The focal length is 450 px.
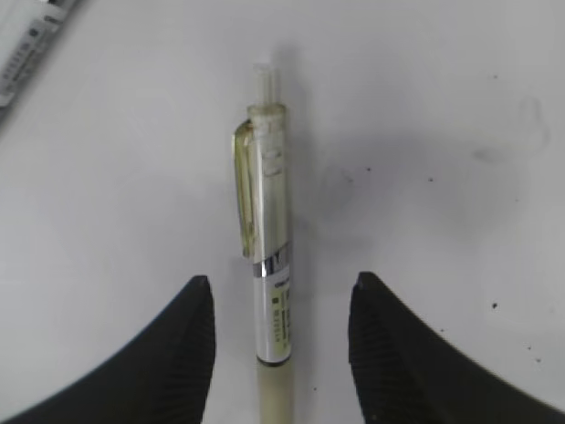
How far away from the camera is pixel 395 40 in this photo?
0.121m

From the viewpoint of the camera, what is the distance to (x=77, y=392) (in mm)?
70

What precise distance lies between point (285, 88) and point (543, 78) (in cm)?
7.2

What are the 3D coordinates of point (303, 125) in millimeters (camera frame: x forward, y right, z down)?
(131, 6, -26)

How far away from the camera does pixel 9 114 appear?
132 mm

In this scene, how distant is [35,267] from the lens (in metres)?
0.151

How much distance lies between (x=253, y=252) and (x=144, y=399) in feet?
0.243

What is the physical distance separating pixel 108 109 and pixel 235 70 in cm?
3.9

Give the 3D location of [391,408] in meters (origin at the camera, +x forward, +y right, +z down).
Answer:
(0.087, 0.020, 0.037)

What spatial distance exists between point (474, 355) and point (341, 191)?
0.251ft

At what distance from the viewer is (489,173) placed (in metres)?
0.134

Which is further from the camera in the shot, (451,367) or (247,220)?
(247,220)

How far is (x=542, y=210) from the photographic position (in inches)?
5.43

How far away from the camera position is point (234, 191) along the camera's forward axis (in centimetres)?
13.8

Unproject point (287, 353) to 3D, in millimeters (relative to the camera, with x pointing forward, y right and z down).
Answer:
(151, 2, 47)

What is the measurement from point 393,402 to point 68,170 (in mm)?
112

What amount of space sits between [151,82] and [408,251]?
0.308 feet

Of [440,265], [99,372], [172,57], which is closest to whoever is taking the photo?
[99,372]

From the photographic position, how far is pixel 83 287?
15.3 cm

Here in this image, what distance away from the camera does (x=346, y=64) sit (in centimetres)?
12.4

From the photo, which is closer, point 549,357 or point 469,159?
point 469,159

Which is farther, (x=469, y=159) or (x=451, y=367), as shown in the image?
(x=469, y=159)

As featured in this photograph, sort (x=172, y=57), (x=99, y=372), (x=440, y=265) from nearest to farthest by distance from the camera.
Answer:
1. (x=99, y=372)
2. (x=172, y=57)
3. (x=440, y=265)
